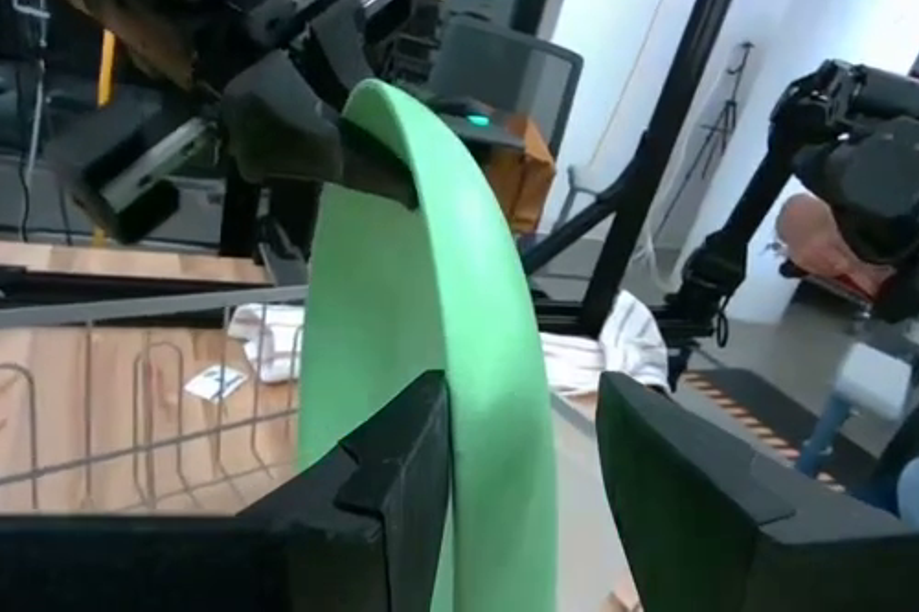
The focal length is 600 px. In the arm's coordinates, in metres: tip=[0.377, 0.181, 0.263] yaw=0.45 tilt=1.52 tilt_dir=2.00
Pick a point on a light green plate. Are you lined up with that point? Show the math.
Light green plate: pixel (453, 329)
Going straight down, the gripper lands at: (515, 390)
Gap right in the picture ≈ -0.014 m
Gap up in the picture ≈ -0.001 m
Picture right, in the arm's axes = (cos(yaw), sin(yaw)) = (cos(0.45), sin(0.45)) = (0.900, 0.435)
Picture up, in the arm's axes = (-sin(yaw), cos(yaw)) = (-0.435, 0.900)
Move = gap right × picture right + gap up × picture up = -0.014 × (0.900, 0.435) + (-0.001) × (-0.435, 0.900) = (-0.012, -0.007) m
New position = tip + move = (0.377, 0.181) + (-0.012, -0.007) = (0.365, 0.174) m
Distance to move = √((-0.012)² + (-0.007)²) = 0.014 m
Lined up (within 0.02 m)? 0.014 < 0.02, so yes
